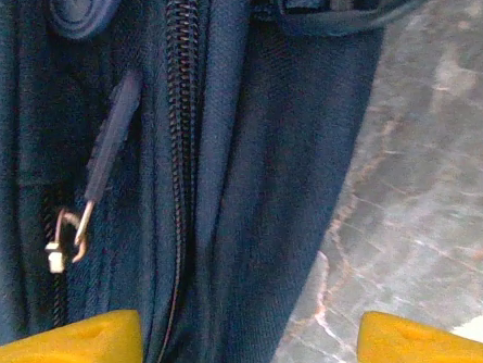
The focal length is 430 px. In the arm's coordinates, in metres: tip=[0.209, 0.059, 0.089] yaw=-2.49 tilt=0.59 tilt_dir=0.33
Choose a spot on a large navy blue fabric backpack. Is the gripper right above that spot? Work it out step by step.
Large navy blue fabric backpack: pixel (217, 36)
Spot straight below the gripper: (363, 217)
Gap right in the picture ≈ -0.034 m
Gap up in the picture ≈ 0.064 m
Picture right, in the arm's axes = (cos(yaw), sin(yaw)) = (cos(-2.49), sin(-2.49)) = (-0.795, -0.606)
Picture up, in the arm's axes = (-sin(yaw), cos(yaw)) = (0.606, -0.795)
Move = gap right × picture right + gap up × picture up = -0.034 × (-0.795, -0.606) + 0.064 × (0.606, -0.795) = (0.066, -0.030) m
Target = tip + move = (0.209, 0.059) + (0.066, -0.030) = (0.275, 0.029) m
Length of the move = √(0.066² + (-0.030)²) = 0.072 m
Lined up (within 0.02 m)? 0.072 ≥ 0.02, so no
